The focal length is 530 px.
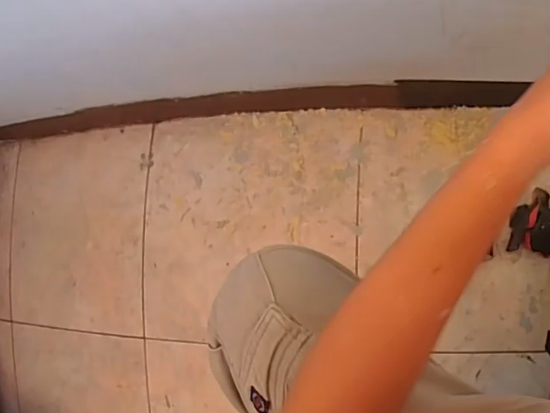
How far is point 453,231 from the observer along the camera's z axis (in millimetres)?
296

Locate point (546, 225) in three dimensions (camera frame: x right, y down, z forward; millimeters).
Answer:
(376, 25, 663)

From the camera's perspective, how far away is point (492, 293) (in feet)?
2.360

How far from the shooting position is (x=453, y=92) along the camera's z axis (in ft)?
2.396

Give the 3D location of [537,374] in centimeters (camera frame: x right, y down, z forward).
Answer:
(38.0, 25.5, 68.9)

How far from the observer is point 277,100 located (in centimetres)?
83.7

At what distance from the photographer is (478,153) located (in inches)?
11.76

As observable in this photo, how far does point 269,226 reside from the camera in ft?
2.809

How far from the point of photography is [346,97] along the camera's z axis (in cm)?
79.3

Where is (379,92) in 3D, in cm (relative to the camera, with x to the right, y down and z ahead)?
(14.9, -16.7, 76.3)

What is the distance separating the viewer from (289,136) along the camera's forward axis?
0.874m

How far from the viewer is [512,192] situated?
29.5cm
